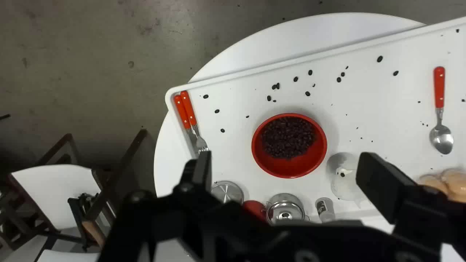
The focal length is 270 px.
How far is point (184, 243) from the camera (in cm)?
11.4
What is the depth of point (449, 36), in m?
0.514
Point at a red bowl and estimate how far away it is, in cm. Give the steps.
Position in the image: (295, 165)
Edge pixels: (251, 145), (327, 145)
Apparent size = 327 - 251 = 76 px
Actual size: about 16.9 cm
Distance = focal length * actual size / apparent size = 270 * 16.9 / 76 = 60.0 cm
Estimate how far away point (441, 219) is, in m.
0.093
